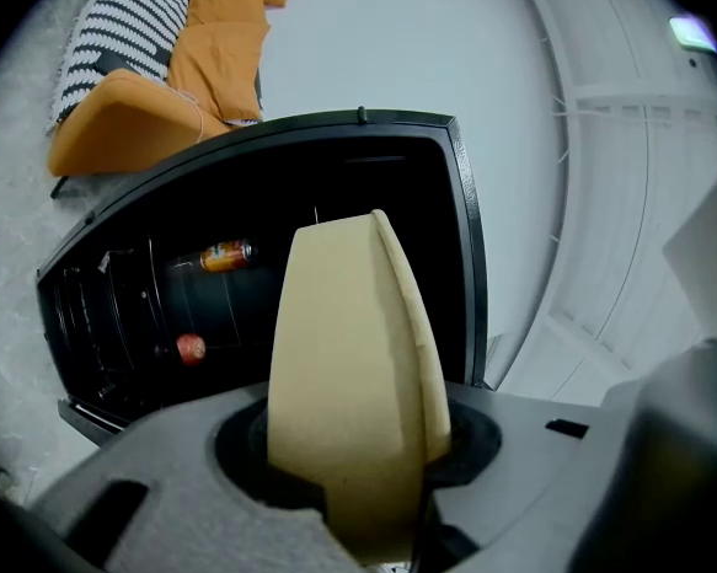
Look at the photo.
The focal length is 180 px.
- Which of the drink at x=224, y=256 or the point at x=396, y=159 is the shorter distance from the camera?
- the point at x=396, y=159
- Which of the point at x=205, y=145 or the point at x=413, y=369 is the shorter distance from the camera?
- the point at x=413, y=369
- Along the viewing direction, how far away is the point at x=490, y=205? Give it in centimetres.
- about 94.0 cm
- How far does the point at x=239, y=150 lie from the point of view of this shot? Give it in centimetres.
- about 13.1 cm
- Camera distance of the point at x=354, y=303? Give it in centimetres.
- about 9.3 cm
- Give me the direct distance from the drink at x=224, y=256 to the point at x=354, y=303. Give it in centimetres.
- about 36.0 cm
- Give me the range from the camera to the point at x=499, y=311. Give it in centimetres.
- about 138.8 cm
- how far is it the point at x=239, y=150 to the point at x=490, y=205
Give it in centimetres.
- about 127.1 cm
